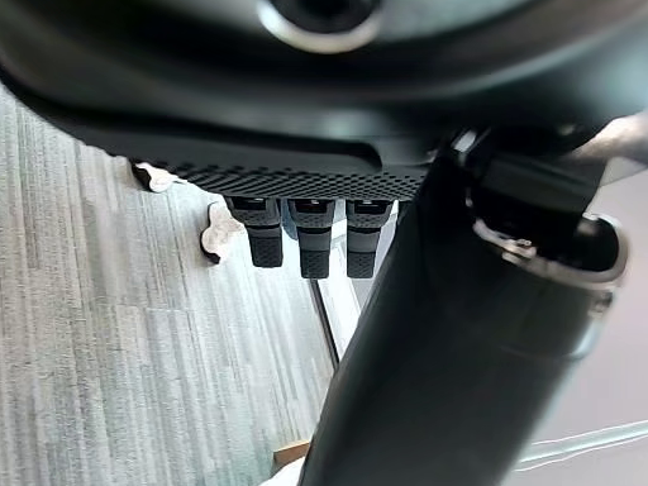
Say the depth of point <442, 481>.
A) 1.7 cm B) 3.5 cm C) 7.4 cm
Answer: C
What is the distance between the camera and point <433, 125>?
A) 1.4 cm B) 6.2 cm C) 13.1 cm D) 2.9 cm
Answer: B
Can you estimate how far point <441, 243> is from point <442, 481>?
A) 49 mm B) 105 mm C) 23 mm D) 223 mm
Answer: A
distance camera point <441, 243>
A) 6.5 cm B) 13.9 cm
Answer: A
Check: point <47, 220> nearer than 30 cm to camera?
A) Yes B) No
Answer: B
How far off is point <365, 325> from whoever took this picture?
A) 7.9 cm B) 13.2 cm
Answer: A
